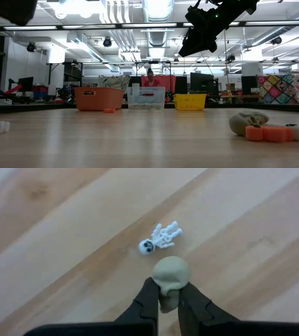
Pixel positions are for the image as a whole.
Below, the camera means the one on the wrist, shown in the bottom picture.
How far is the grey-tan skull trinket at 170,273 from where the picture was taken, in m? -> 0.098
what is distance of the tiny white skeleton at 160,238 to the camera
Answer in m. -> 0.129
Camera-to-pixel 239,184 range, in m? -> 0.134
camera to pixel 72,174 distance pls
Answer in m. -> 0.134
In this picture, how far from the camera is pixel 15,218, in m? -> 0.137
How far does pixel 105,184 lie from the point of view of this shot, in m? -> 0.134
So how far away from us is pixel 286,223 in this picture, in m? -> 0.138
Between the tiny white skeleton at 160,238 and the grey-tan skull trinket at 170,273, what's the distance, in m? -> 0.038
